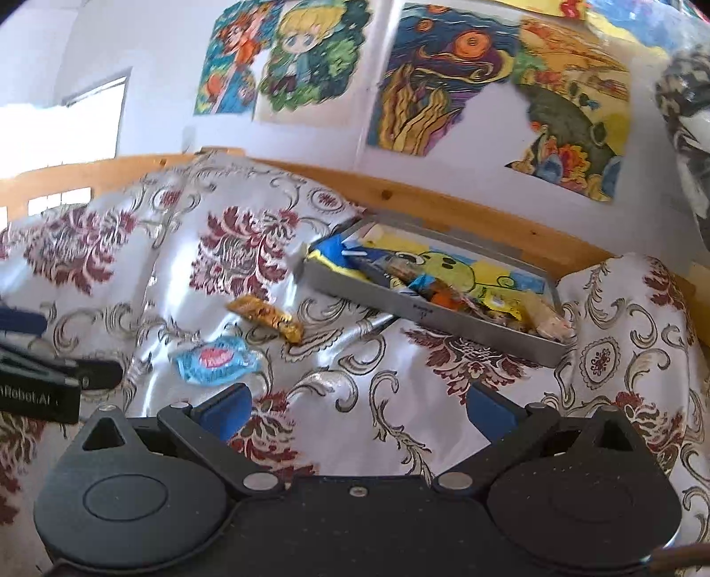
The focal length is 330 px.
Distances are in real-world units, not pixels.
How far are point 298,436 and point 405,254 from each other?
37.9cm

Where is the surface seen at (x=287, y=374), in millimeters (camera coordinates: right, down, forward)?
(-73, 70, 335)

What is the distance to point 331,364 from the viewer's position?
0.339 m

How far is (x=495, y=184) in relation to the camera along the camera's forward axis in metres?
0.590

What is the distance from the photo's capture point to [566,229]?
56.2cm

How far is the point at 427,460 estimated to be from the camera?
28.4 centimetres

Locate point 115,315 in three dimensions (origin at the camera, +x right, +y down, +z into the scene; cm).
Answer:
(-29.5, 1.2, 32.6)

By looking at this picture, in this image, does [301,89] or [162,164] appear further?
[301,89]

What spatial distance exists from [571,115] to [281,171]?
583 millimetres

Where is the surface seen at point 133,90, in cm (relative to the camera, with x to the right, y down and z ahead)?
(-84.6, -81.2, 83.6)

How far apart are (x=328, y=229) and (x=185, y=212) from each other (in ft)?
0.747

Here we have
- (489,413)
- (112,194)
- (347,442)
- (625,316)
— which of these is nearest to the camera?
(489,413)

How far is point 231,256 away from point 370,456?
325 mm

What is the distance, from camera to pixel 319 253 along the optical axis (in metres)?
0.466

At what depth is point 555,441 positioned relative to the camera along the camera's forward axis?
0.072 m

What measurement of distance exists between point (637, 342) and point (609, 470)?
1.212ft

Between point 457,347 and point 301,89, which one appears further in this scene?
point 301,89

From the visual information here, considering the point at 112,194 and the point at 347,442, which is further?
the point at 112,194

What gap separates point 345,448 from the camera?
294mm

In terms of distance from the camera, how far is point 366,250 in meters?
0.559

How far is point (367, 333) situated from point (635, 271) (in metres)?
0.414

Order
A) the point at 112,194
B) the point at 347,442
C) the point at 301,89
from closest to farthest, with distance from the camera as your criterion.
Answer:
the point at 347,442, the point at 112,194, the point at 301,89

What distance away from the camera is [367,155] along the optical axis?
0.659 meters
